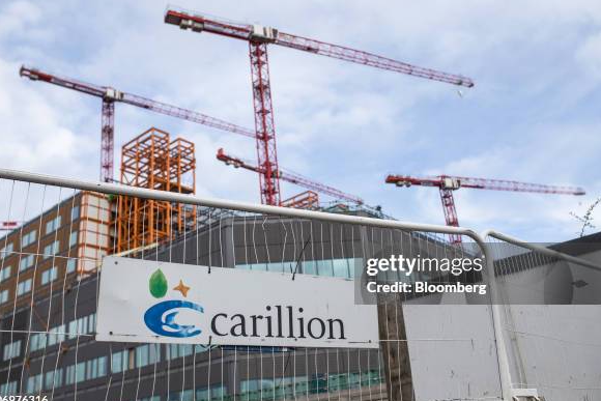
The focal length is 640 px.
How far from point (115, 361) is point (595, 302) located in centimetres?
548

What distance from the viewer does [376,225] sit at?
5.22m

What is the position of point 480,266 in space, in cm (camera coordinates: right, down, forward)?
(162, 60, 578)

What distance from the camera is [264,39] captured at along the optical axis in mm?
68552

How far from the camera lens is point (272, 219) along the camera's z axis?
5.01m

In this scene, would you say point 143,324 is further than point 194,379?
No

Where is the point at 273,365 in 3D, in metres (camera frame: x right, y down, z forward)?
(-0.21, 1.24, 4.82)

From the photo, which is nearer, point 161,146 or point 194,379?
point 194,379

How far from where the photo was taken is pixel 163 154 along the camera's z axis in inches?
2506

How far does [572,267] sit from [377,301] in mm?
2862

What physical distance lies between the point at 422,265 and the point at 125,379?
2.87 meters

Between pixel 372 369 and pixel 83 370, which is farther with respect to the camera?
pixel 83 370

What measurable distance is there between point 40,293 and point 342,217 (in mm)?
2714

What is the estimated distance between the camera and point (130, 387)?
20.3 feet

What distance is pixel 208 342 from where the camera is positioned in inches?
170

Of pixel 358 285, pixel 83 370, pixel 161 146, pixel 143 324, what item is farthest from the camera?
pixel 161 146

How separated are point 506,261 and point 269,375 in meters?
2.51

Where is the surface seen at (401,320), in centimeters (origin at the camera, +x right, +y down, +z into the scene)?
(80, 95, 507)

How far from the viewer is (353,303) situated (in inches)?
194

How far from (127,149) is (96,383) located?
56634mm

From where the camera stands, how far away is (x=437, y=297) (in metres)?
5.53

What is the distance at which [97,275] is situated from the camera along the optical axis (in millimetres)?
4452

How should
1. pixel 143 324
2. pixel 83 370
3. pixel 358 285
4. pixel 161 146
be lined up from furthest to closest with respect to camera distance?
pixel 161 146, pixel 83 370, pixel 358 285, pixel 143 324
